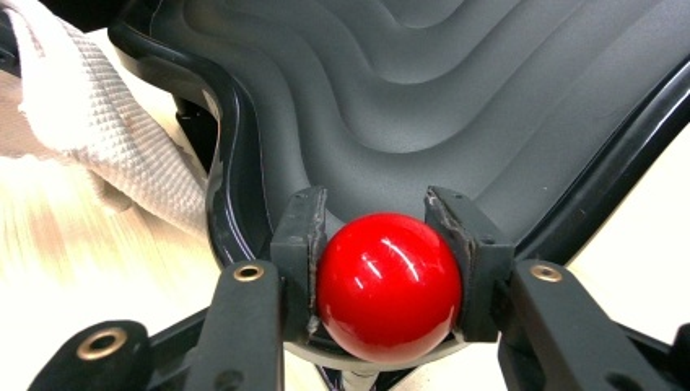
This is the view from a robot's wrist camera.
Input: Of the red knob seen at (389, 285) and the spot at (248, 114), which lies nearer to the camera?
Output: That's the red knob seen at (389, 285).
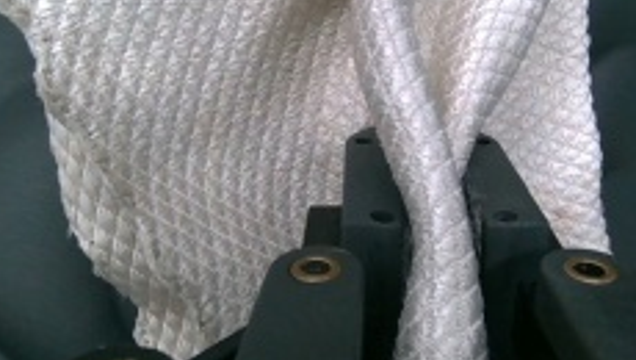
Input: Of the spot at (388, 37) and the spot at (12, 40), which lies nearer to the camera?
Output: That's the spot at (388, 37).
